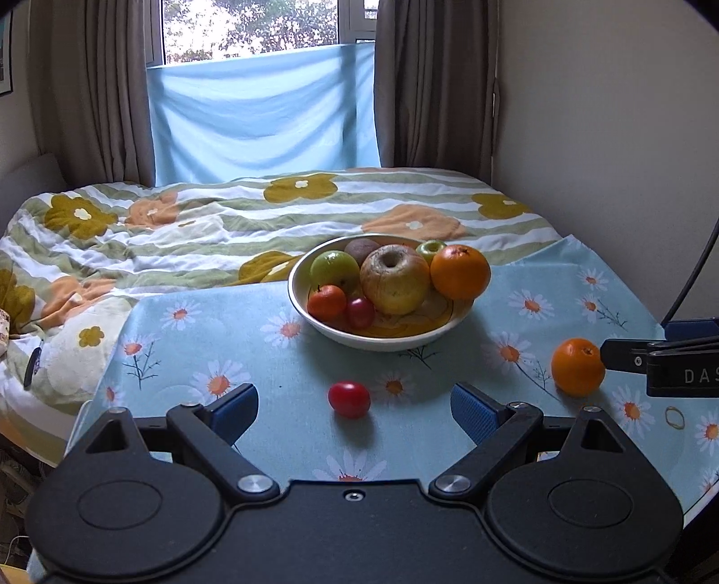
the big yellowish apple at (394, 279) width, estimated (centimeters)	7
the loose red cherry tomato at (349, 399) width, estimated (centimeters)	3
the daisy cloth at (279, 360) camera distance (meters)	0.31
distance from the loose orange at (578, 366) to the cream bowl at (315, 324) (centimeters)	24
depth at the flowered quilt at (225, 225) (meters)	0.94
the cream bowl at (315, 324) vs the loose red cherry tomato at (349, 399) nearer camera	loose red cherry tomato
